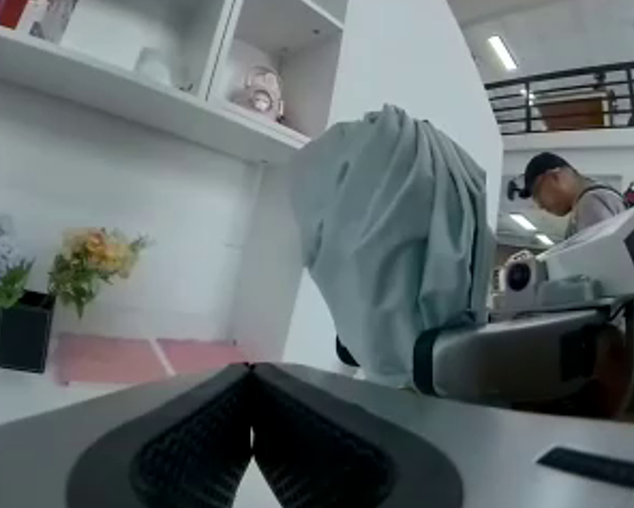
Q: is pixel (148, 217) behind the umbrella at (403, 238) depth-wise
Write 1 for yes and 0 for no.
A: 1
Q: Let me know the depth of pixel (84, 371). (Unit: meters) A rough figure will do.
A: Approx. 0.46 m
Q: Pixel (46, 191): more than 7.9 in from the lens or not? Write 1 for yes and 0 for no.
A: 1
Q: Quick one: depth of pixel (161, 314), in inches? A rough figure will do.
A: Approx. 28 in
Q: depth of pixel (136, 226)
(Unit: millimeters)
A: Approx. 638 mm
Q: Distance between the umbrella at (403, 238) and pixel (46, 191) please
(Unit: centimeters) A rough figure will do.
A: Approx. 69 cm
